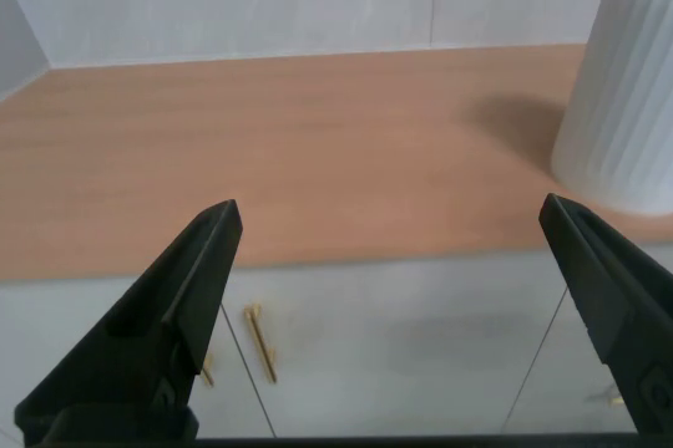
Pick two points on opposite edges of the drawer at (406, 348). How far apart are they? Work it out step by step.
Actual size ≈ 38.8 cm
Endpoints: (245, 359), (540, 340)
Size in the image = √((540 - 245)² + (359 - 340)²) = 296 px
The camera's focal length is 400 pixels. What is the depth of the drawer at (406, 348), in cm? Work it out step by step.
Depth = focal length × actual size / size in the image = 400 × 38.8 / 296 = 52.4 cm
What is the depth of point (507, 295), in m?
0.458
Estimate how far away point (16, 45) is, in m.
0.697
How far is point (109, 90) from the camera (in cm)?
67.2
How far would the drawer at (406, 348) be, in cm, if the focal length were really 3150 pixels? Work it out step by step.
Depth = focal length × actual size / size in the image = 3150 × 38.8 / 296 = 412.9 cm
